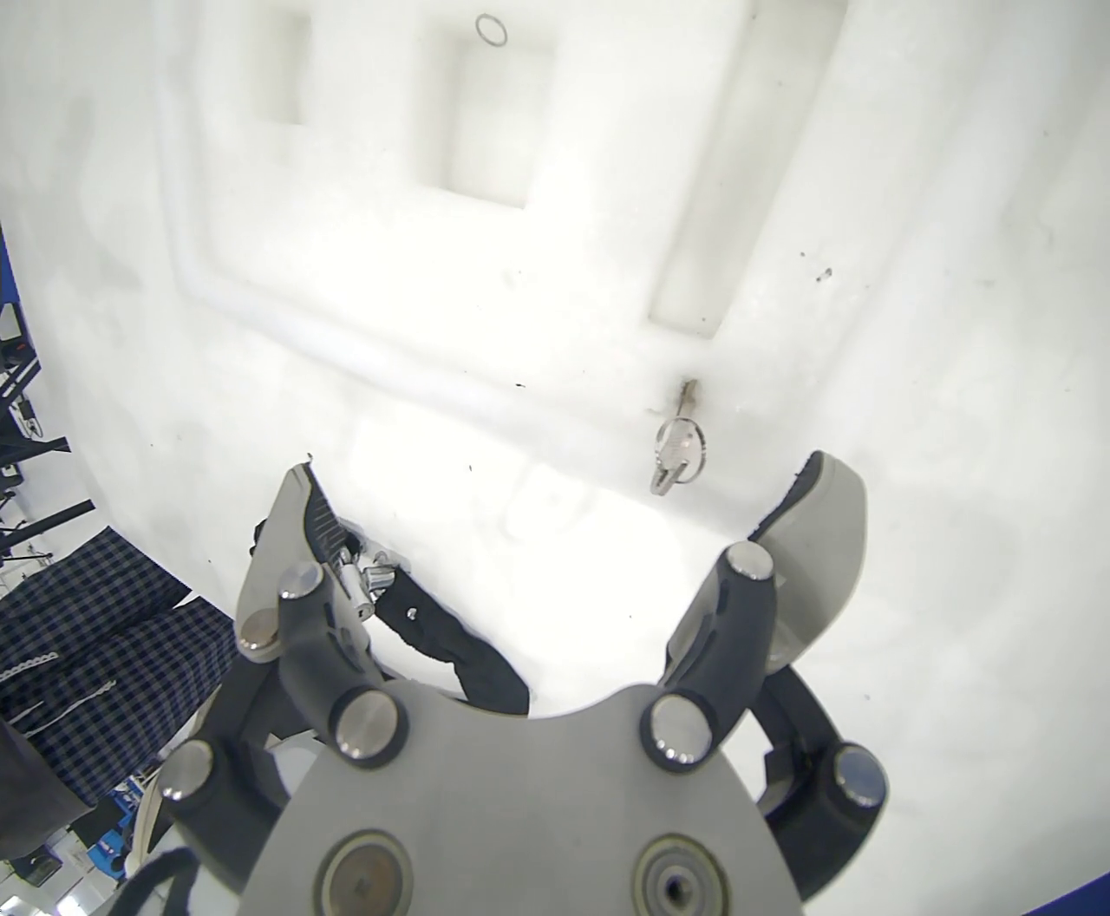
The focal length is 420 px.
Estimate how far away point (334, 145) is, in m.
0.157
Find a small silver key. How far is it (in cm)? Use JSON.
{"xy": [676, 441], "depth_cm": 14.0}
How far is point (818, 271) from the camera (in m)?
0.106
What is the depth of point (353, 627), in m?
0.085
